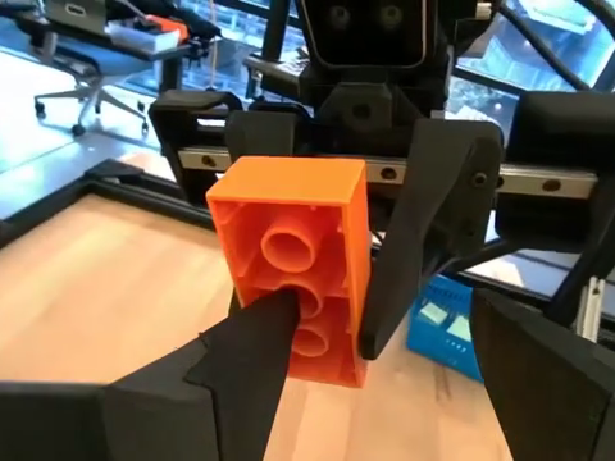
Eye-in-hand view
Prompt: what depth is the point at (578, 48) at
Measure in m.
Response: The point at (578, 48) is at a depth of 2.765 m.

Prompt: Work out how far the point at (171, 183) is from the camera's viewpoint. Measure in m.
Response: In this image, the depth of the point at (171, 183) is roughly 0.677 m.

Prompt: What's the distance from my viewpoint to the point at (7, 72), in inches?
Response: From the lens, the point at (7, 72) is about 128.7 in away.

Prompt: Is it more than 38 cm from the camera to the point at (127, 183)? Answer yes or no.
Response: yes

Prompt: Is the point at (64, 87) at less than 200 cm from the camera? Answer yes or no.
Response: no

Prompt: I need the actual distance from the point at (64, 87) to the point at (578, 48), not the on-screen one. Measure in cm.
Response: Straight-line distance, the point at (64, 87) to the point at (578, 48): 367.9 cm.

